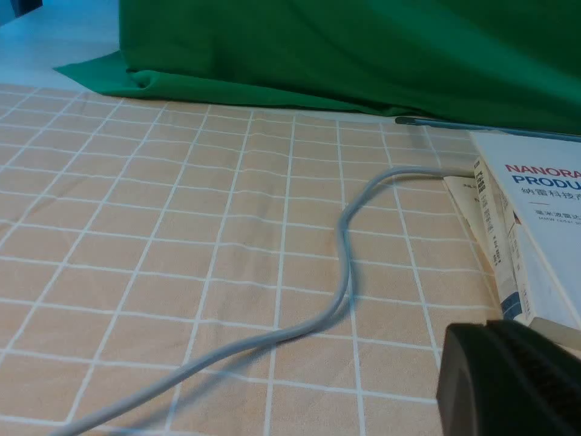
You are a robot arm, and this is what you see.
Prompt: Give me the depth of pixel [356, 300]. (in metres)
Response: about 0.327 metres

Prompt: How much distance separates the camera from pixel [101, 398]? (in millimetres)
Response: about 250 millimetres

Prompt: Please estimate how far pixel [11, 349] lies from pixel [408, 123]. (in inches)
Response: about 16.7 inches

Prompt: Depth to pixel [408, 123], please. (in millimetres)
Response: about 562 millimetres

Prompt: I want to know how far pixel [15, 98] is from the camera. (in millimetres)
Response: about 509 millimetres

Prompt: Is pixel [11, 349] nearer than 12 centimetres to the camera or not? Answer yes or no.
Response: no

